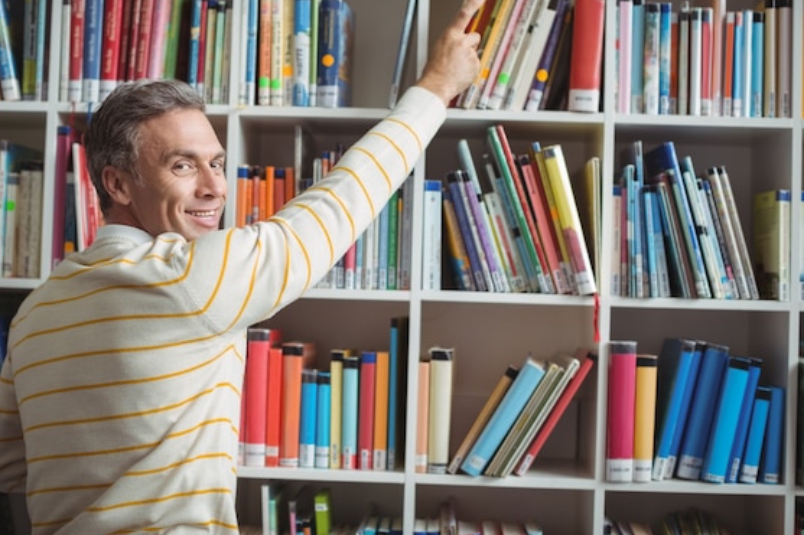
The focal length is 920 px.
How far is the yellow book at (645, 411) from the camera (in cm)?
214.1
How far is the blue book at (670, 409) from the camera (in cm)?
216.4
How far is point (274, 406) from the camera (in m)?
2.215
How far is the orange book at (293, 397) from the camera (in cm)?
220.9
